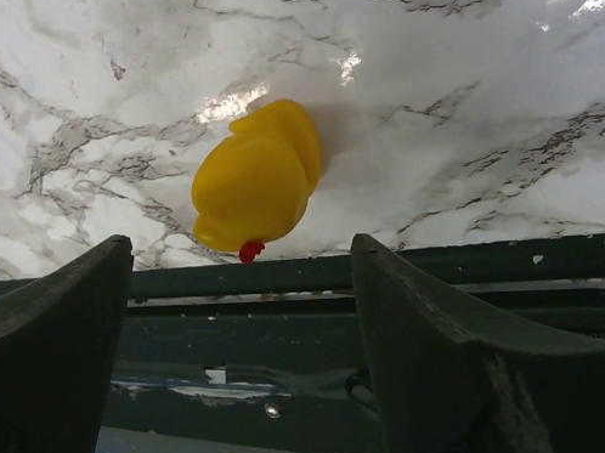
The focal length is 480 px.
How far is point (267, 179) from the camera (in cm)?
15.2
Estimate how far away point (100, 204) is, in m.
0.257
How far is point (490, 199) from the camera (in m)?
0.177
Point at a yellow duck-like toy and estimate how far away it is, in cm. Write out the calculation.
Position in the image: (254, 185)
Edge pixels: (211, 154), (306, 201)
Size in the image = √((306 - 211)² + (201 - 154)²) = 106 px
True size ≈ 3.6 cm
Distance from the camera = focal length × true size / size in the image = 480 × 3.6 / 106 = 16.3 cm
